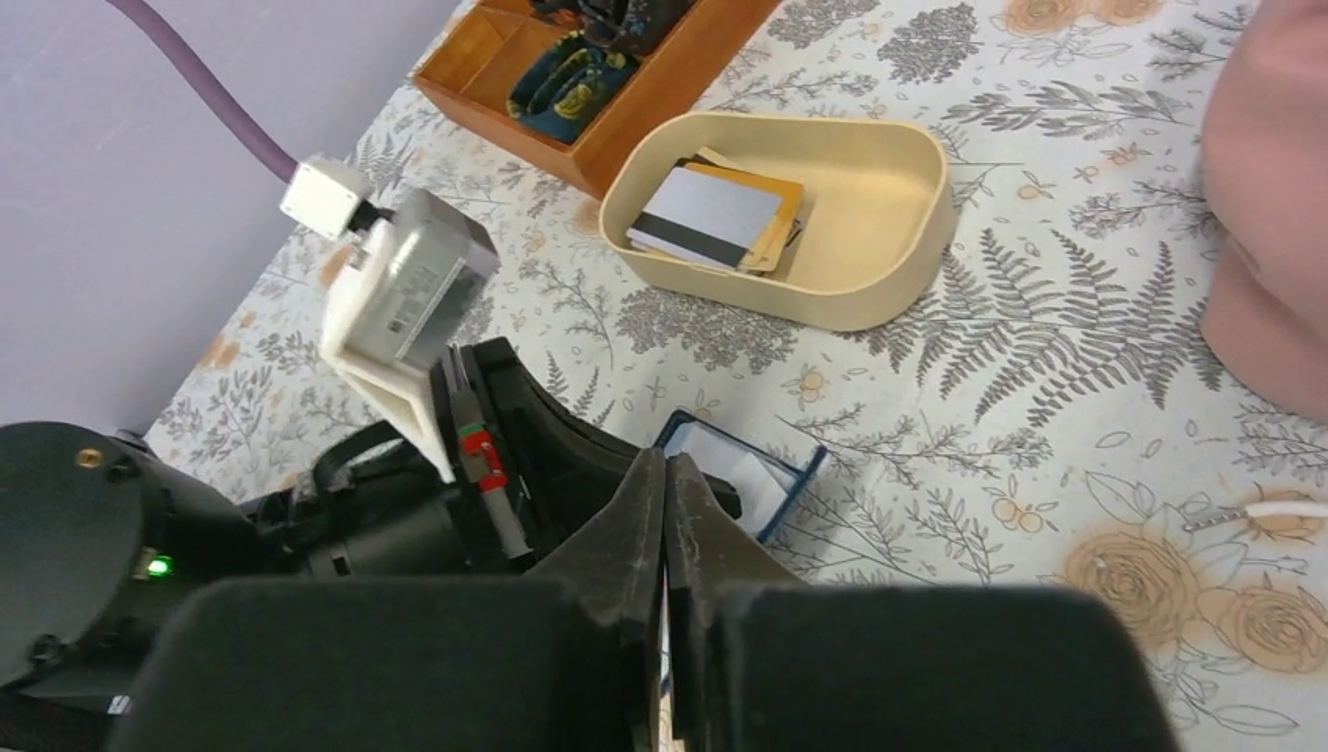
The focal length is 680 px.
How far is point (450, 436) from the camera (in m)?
0.199
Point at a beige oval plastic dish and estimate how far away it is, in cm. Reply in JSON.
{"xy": [865, 210], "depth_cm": 36.0}
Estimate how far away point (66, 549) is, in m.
0.138
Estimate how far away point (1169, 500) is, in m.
0.249
